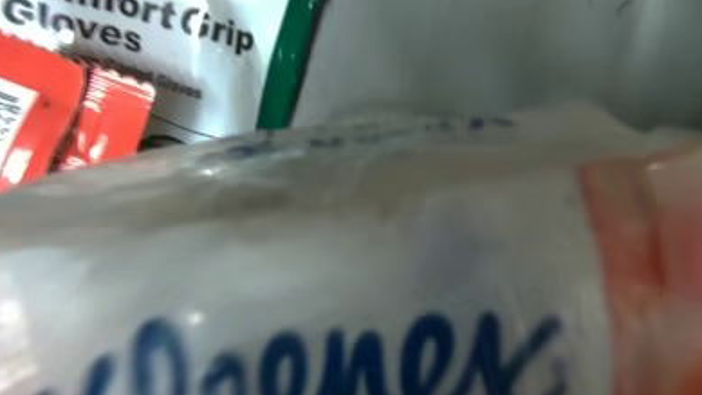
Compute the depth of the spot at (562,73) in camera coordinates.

around 137mm

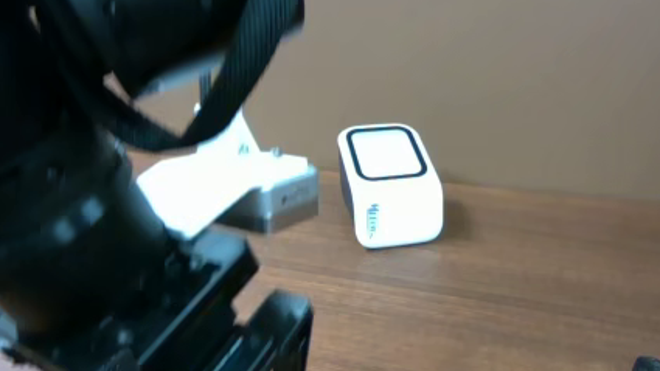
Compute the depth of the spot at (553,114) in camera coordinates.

around 551mm

